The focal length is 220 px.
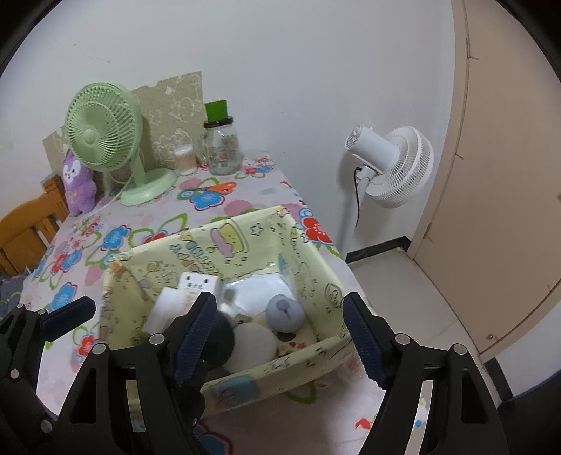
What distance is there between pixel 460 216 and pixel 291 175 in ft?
2.760

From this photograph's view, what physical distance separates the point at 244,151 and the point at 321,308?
573 millimetres

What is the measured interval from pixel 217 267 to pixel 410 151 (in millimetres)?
588

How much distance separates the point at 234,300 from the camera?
0.239 m

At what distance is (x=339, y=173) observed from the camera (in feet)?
2.512

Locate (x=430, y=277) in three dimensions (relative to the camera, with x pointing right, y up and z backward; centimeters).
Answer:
(91.9, -23.1, -106.2)

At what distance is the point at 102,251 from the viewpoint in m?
0.325

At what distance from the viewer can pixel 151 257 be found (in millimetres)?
191

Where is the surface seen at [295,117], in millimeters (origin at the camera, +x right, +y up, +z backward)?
(52, 377, -590)

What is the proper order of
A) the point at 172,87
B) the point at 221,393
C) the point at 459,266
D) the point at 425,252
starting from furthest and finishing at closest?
1. the point at 425,252
2. the point at 459,266
3. the point at 172,87
4. the point at 221,393

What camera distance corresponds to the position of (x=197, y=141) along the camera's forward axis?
0.557 meters

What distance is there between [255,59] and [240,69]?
2.03 inches

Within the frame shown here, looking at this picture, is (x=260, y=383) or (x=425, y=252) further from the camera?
(x=425, y=252)

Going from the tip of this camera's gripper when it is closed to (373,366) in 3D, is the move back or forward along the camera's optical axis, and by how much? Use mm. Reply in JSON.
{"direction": "back", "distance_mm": 60}

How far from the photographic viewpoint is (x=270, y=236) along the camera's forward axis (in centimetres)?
23.8

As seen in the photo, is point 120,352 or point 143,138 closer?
point 120,352

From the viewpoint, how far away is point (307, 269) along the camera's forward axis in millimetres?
184

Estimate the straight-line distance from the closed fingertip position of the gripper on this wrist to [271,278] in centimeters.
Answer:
13.7

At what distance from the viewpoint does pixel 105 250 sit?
0.326m

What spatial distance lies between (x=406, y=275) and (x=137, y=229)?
4.318 feet

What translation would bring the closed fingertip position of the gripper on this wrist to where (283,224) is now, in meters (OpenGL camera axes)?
(0.003, 0.052, -0.090)

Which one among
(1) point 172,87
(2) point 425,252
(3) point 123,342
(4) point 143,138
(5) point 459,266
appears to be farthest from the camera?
(2) point 425,252

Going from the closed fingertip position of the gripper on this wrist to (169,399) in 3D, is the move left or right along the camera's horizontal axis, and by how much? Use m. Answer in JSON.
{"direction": "left", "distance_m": 0.033}

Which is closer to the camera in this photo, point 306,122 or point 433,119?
point 306,122

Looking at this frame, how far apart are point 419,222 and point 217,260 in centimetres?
124.1

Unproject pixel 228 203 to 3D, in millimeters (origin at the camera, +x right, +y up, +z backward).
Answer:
(-99, 71, -410)

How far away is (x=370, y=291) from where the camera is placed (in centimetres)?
107.9
